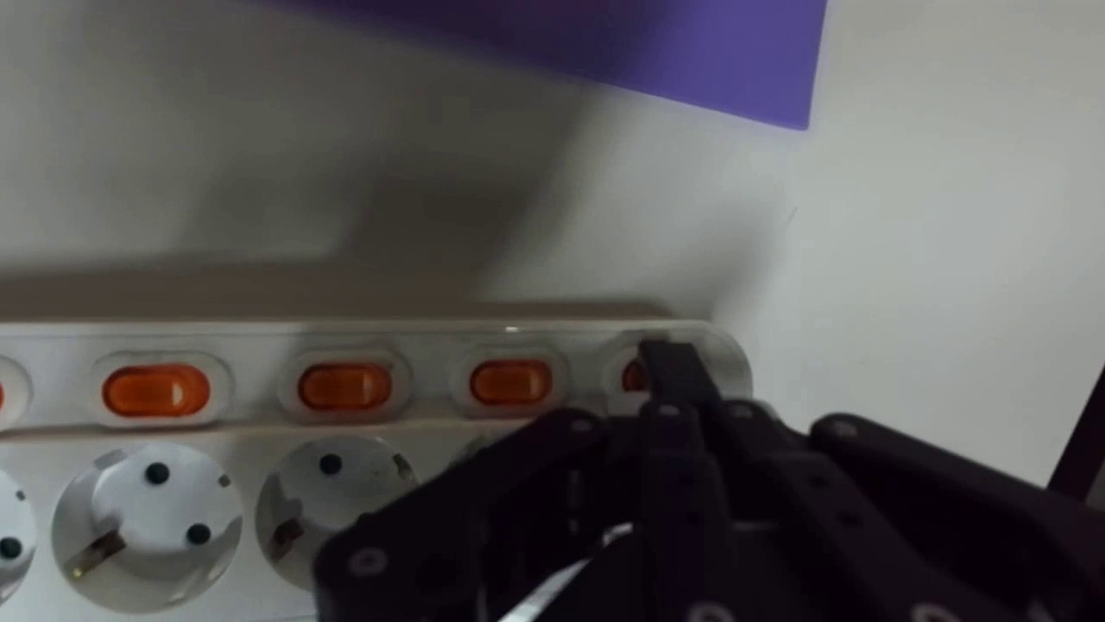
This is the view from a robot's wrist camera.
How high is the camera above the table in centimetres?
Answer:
20.3 cm
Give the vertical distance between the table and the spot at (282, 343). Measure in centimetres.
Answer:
3.6 cm
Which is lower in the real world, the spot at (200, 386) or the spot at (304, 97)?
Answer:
the spot at (304, 97)
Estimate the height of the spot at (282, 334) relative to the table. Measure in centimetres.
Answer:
3.6 cm
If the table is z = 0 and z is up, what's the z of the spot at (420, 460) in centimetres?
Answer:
3.8 cm
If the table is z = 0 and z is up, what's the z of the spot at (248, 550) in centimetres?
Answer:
4.2 cm
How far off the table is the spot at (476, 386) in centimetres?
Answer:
3.7 cm
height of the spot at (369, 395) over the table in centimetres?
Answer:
3.8 cm
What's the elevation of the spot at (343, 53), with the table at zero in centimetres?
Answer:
0.0 cm
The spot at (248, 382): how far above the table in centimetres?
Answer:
3.6 cm
